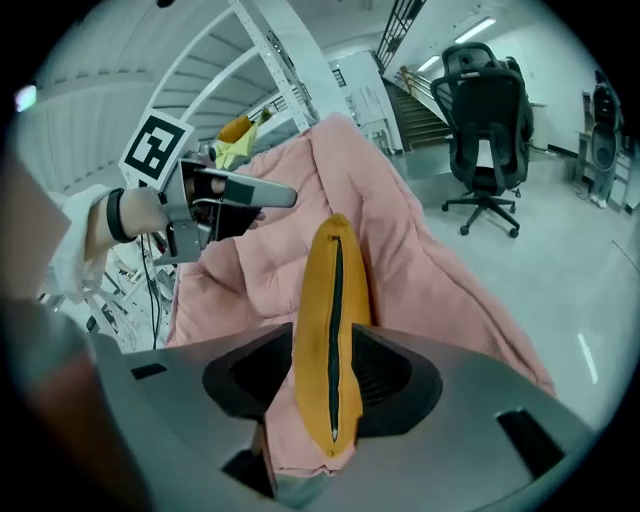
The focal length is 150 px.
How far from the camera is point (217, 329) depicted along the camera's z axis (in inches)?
12.30

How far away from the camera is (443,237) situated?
92.4cm

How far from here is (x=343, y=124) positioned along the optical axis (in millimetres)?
323

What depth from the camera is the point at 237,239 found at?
45.5 centimetres

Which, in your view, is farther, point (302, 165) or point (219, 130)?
point (219, 130)

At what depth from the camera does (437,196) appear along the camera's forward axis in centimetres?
112.1

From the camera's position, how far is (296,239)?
0.43 meters

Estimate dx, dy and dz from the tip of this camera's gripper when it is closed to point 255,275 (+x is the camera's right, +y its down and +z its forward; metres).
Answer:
(-0.190, 0.015, 0.334)

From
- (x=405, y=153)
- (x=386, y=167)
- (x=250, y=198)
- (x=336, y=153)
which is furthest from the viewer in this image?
(x=405, y=153)

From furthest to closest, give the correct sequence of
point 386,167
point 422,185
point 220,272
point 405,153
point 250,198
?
point 405,153 > point 422,185 > point 220,272 > point 386,167 > point 250,198

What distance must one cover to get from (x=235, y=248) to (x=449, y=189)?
5.236 feet

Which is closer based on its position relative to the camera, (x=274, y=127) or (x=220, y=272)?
(x=220, y=272)

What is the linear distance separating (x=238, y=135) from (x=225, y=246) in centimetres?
64.4

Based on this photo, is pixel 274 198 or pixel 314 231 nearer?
pixel 274 198

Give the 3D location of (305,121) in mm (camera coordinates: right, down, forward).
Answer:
(-66, -615, 569)

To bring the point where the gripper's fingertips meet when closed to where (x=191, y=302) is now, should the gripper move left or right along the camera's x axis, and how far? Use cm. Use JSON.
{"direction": "left", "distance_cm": 32.2}

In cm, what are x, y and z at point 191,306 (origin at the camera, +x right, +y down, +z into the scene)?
(-32.4, 13.4, 30.2)

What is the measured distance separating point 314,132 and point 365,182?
0.904ft

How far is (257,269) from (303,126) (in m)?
0.67

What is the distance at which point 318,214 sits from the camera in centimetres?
41.6

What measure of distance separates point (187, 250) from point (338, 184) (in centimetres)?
32.9

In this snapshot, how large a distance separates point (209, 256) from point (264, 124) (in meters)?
0.68

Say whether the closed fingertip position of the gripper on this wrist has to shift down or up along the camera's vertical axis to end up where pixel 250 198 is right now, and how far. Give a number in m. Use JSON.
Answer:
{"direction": "up", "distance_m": 0.108}

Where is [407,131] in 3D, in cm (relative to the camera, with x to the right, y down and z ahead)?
(169.3, -235.6, 219.6)

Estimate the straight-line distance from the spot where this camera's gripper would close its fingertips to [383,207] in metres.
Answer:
0.22

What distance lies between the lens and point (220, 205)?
0.488 ft

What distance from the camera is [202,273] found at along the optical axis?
1.219ft
